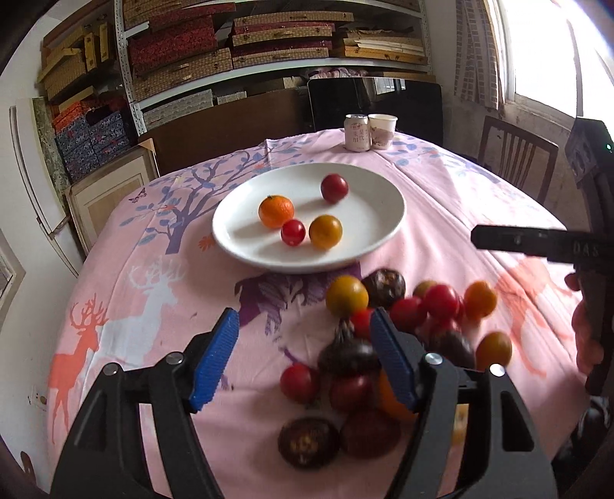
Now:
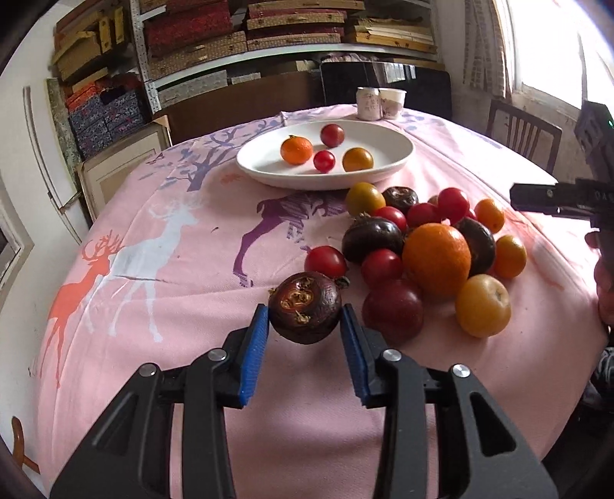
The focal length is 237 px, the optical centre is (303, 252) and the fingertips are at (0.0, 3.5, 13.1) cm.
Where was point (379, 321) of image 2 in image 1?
[354, 451]
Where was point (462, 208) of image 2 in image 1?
[448, 309]
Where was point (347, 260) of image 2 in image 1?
[323, 375]
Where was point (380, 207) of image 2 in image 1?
[361, 308]
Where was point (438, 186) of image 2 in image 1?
[430, 254]
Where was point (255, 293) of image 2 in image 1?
[236, 399]
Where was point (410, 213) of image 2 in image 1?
[393, 310]
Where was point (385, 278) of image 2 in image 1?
[361, 407]
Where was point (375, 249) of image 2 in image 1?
[353, 375]
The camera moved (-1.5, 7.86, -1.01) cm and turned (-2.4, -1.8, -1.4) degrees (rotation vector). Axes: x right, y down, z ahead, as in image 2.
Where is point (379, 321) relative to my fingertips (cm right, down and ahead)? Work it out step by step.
Match in image 1: (354, 451)
Lens distortion: too large to triangulate
Depth by eye ≈ 12.2 cm
Right of the camera ≈ 4.2 cm
Down from the camera ≈ 3.8 cm
Offset = (right, down, depth) − fingertips = (4.2, 3.8, 12.2) − (0.0, 3.5, 13.1) = (4.2, 0.3, -0.9) cm
Between the fingers? maybe
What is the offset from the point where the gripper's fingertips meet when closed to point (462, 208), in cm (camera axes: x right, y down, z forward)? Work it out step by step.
Match in image 1: (448, 309)
Lens distortion: too large to triangulate
Depth by eye ≈ 16.3 cm
Right of the camera ≈ 13.3 cm
Down from the camera ≈ -3.7 cm
Offset = (right, down, depth) − fingertips = (13.3, -3.7, 16.3) − (0.0, 3.5, 13.1) = (13.3, -7.2, 3.2) cm
Between the fingers? no
